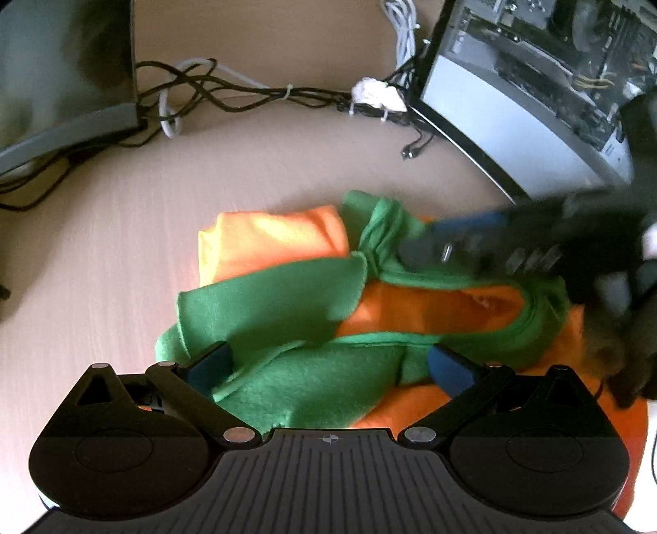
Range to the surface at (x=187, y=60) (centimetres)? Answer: 26 cm or so.
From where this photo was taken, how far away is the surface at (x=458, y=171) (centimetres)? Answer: Roughly 35 cm.
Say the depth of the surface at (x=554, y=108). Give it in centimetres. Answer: Somewhere near 21 cm.
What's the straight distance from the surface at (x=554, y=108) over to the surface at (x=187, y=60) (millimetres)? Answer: It comes to 404 mm.
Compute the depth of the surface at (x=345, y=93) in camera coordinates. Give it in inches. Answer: It's about 15 in away.
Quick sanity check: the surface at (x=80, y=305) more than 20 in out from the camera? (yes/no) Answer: no
